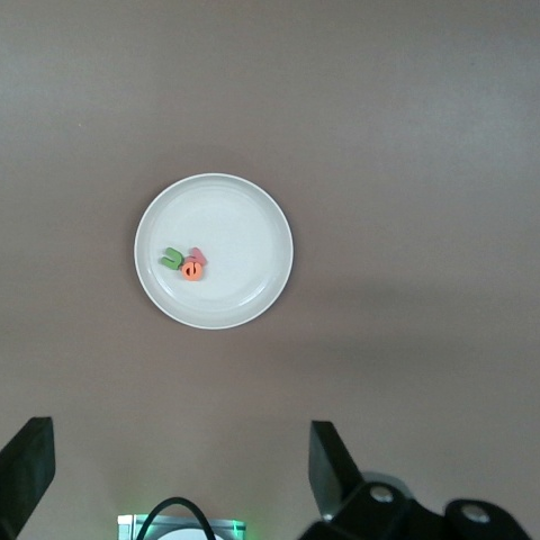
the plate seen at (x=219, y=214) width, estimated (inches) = 7.8
